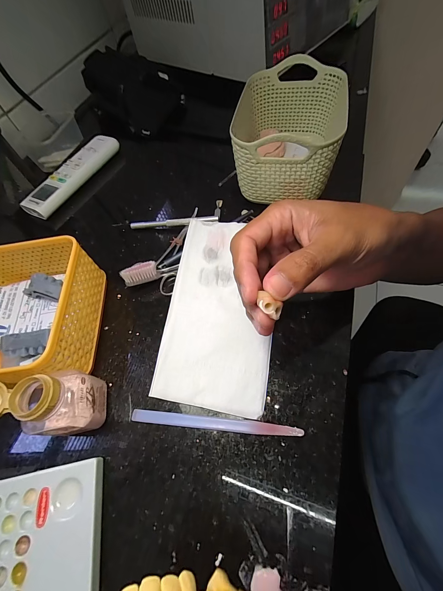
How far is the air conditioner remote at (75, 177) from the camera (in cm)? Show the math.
Opposite edges: (29, 214), (112, 137)
Actual span ~ 17.7 cm
Apparent span = sqrt((112 - 29)**2 + (214 - 137)**2) = 113 px
Focal length ~ 250 px
Distance = focal length * actual span / apparent span = 250 * 17.7 / 113 = 39.2 cm
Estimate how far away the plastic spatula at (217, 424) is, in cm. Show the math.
Opposite edges: (131, 415), (304, 432)
Actual span ~ 14.1 cm
Apparent span = sqrt((304 - 131)**2 + (432 - 415)**2) = 174 px
Distance = focal length * actual span / apparent span = 250 * 14.1 / 174 = 20.3 cm
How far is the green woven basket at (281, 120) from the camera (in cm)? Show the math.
Opposite edges: (293, 54), (293, 199)
Actual span ~ 17.8 cm
Apparent span = 199 - 54 = 145 px
Distance = focal length * actual span / apparent span = 250 * 17.8 / 145 = 30.7 cm
